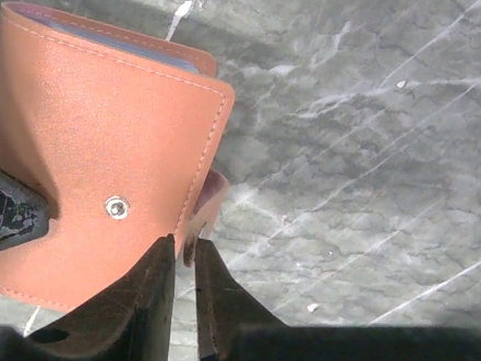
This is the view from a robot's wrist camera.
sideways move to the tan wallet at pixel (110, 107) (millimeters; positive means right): -23
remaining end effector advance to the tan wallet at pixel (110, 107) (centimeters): 3
